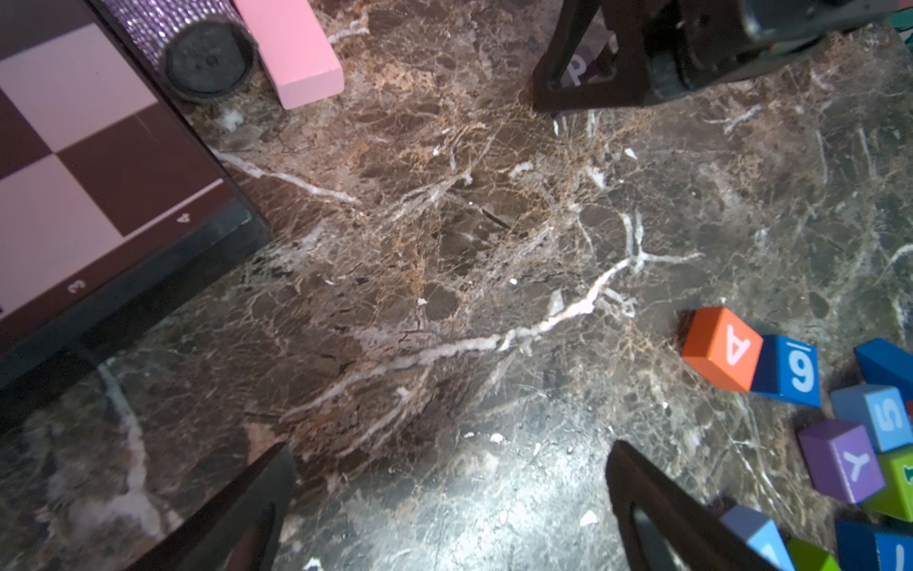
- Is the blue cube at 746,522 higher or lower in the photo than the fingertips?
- The blue cube at 746,522 is lower in the photo.
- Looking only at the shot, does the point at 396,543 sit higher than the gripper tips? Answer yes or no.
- No.
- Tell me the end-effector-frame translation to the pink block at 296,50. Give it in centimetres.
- The gripper should go 6.4cm left, 10.7cm up and 9.9cm forward.
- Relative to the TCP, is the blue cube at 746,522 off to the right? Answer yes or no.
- yes
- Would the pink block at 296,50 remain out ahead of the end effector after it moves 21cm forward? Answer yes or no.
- no
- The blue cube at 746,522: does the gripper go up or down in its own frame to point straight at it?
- To aim directly at the blue cube at 746,522, the end effector must shift, in its own frame, down.
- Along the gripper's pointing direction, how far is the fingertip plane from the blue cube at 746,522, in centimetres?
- 2.3cm along the approach axis.
